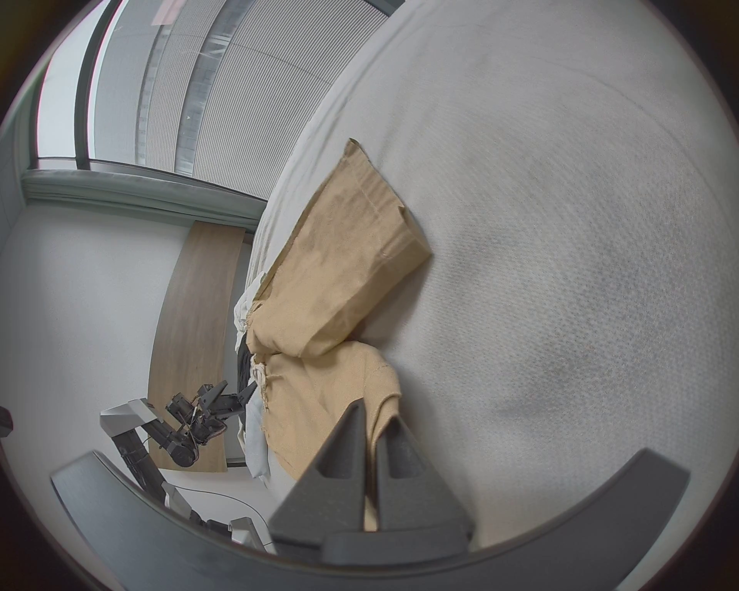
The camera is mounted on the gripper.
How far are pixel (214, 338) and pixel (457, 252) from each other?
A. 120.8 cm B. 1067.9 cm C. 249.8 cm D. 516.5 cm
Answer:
A
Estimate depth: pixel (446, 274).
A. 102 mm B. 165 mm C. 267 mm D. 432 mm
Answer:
A
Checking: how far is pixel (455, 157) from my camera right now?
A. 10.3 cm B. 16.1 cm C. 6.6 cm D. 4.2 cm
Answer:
A
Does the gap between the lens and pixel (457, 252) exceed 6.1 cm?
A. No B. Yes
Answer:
B
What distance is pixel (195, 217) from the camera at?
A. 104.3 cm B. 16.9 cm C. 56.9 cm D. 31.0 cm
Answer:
A
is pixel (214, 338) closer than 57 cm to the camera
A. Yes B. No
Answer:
B
